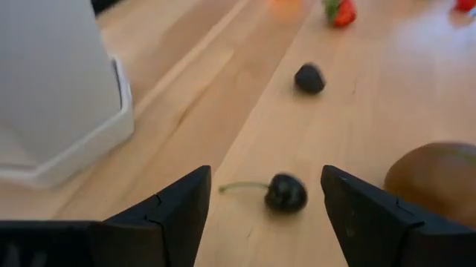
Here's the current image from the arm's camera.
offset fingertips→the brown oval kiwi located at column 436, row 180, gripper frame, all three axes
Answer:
3.5 inches to the right; 0.3 inches down; 0.3 inches forward.
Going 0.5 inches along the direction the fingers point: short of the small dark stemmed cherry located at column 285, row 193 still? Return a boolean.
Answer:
True
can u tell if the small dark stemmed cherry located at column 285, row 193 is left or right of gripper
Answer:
Right.
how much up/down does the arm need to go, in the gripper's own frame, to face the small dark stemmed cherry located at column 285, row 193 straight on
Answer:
1.0 inches down.
